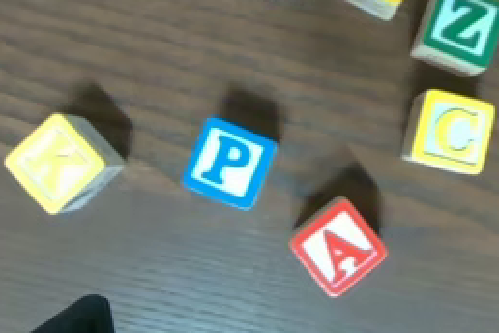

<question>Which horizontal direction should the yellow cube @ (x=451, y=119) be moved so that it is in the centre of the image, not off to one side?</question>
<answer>left</answer>
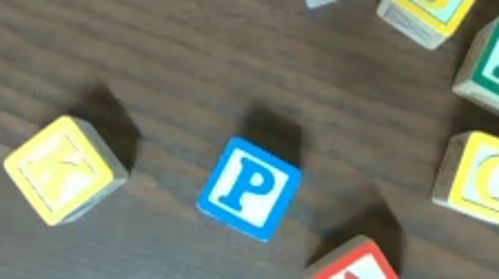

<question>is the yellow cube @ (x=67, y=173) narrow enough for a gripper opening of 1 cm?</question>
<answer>nope</answer>
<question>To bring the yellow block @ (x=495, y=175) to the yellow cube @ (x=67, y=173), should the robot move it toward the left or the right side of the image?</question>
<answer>left</answer>
